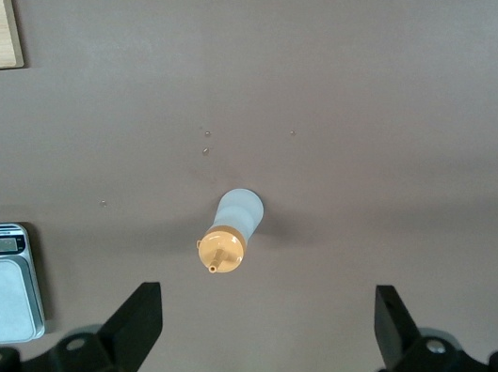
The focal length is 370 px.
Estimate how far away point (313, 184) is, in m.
0.573
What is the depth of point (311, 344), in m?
0.629
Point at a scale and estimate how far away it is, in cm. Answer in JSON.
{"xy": [17, 313], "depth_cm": 58.1}
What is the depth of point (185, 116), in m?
0.555
